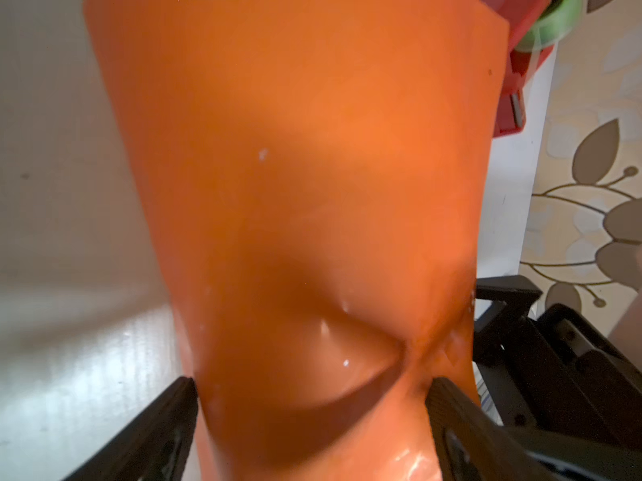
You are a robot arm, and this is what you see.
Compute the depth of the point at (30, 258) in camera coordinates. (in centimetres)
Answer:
9
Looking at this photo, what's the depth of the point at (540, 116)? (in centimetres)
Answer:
49
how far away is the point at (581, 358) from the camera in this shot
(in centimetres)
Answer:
16
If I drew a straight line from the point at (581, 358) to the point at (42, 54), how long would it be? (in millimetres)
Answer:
280
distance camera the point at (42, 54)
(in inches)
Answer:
3
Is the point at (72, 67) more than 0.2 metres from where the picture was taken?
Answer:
Nope.
